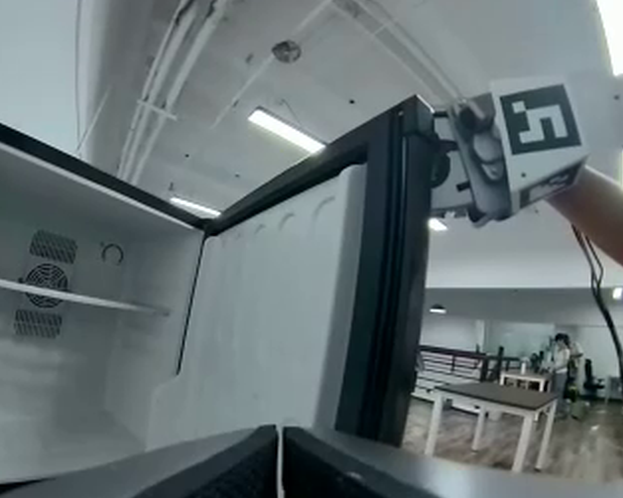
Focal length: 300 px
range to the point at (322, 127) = 394.5cm
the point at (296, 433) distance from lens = 9.2cm
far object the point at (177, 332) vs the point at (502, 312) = the point at (502, 312)
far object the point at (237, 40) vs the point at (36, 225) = the point at (237, 40)
